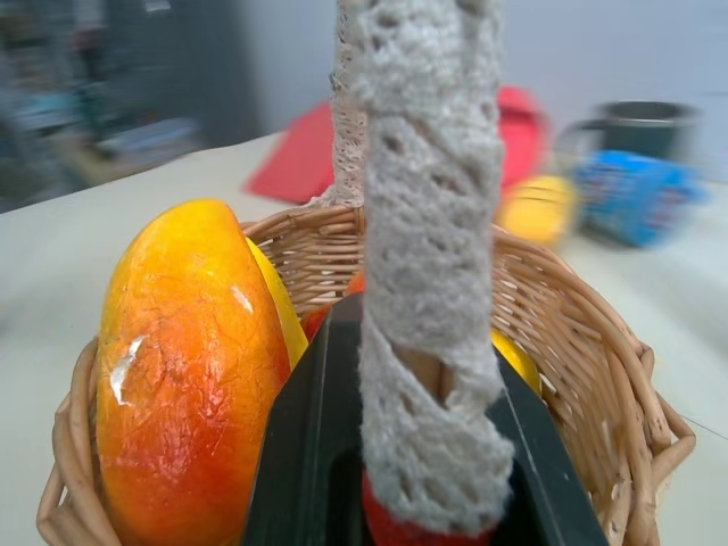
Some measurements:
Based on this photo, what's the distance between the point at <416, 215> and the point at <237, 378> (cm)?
6.2
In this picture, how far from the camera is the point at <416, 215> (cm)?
5.6
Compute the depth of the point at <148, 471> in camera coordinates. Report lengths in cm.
9.2
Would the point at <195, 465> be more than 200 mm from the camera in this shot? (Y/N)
N
